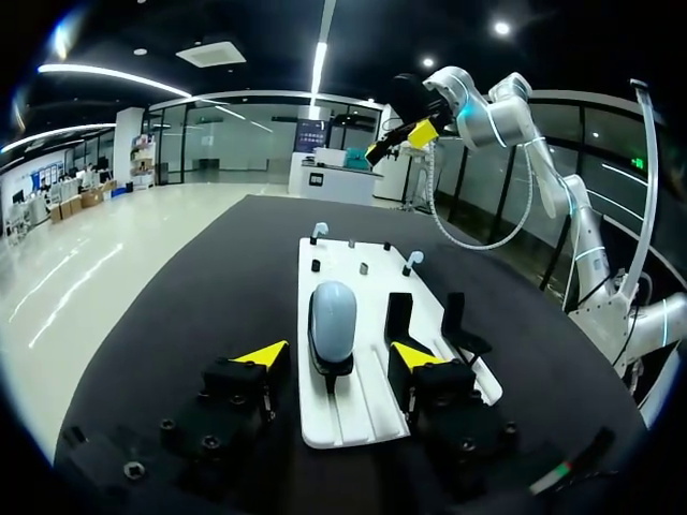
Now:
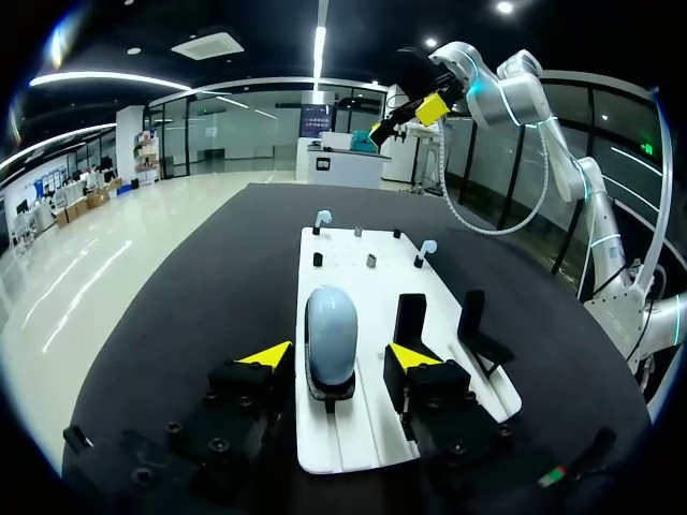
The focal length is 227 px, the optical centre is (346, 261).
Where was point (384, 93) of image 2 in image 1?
[379, 111]
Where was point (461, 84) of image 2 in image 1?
[450, 110]
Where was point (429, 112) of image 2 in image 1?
[420, 136]
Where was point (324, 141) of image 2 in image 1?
[318, 156]
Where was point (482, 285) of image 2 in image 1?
[465, 293]
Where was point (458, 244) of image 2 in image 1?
[445, 257]
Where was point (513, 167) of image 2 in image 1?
[503, 186]
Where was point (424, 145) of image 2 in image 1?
[416, 164]
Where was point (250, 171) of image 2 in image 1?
[244, 183]
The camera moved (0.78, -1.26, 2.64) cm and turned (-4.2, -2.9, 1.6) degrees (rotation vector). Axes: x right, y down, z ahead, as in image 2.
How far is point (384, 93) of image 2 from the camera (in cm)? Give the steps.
Match in image 1: (379, 111)
Lens distortion: too large to triangulate
Estimated depth ≈ 399.3 cm
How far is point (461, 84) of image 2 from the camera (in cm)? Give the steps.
Match in image 1: (450, 110)
Lens distortion: too large to triangulate
Estimated depth ≈ 19.0 cm
